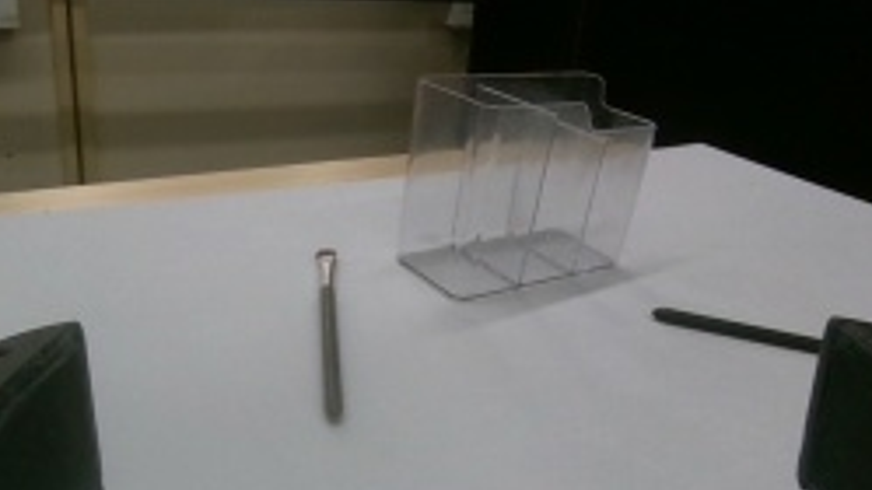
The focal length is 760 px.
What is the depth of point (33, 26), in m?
1.336
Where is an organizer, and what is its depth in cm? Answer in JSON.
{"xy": [527, 155], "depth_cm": 36.3}
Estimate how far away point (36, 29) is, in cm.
134.1
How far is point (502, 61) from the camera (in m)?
1.511
